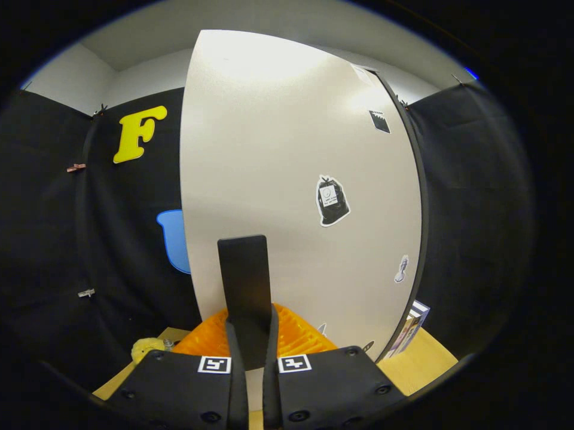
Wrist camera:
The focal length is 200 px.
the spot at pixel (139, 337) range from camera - 53cm
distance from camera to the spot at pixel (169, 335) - 54cm
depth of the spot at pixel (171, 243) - 63cm
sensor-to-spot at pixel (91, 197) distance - 53cm
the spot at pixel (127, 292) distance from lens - 56cm
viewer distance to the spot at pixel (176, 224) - 63cm
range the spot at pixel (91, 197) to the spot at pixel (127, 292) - 51cm
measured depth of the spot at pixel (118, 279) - 55cm
